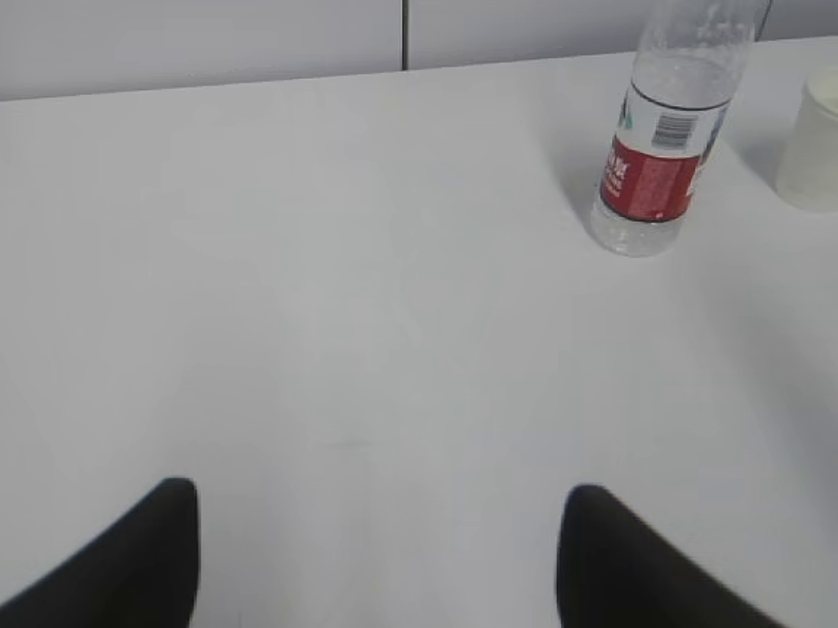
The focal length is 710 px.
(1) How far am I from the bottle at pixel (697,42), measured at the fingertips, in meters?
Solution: 0.379 m away.
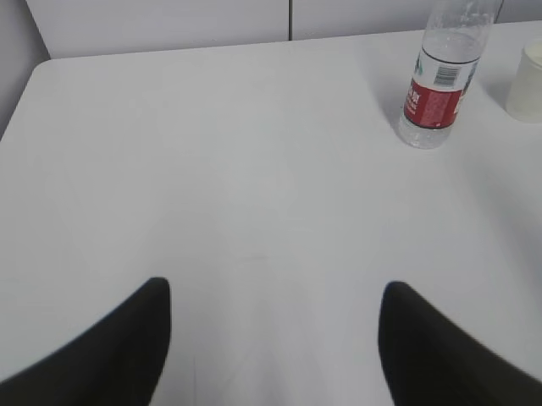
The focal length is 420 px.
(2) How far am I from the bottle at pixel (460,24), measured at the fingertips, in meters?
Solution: 0.378 m away.
